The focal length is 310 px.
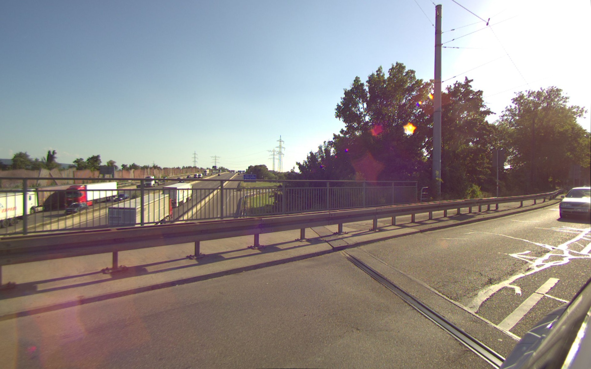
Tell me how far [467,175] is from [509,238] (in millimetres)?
20170

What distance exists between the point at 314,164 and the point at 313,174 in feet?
5.18

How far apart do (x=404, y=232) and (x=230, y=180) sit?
5447 millimetres

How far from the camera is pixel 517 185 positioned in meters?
35.6

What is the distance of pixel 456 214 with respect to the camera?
13.3 metres

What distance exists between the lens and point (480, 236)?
8.73m

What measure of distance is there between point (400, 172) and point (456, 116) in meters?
8.83

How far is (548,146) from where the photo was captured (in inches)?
1973

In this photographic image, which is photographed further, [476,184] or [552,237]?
[476,184]

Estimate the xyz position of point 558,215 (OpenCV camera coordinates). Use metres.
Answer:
(12.80, 1.60, 14.63)

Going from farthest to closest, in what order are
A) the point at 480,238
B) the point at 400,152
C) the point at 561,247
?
1. the point at 400,152
2. the point at 480,238
3. the point at 561,247

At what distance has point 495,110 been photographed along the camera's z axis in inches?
1058

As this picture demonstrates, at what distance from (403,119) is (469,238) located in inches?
661

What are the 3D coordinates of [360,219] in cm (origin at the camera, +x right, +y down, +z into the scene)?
(186, 100, 824)

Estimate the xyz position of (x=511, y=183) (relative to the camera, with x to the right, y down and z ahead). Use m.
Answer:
(24.48, 0.30, 33.97)

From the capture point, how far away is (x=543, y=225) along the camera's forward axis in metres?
11.2

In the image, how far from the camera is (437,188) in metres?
19.3

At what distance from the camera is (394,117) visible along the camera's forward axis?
80.8 ft

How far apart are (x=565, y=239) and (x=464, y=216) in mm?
4294

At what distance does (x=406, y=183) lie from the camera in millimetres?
18934

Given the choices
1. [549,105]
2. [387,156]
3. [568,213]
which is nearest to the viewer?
[568,213]

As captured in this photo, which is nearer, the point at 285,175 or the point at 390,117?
the point at 285,175

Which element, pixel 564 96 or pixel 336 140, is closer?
pixel 336 140
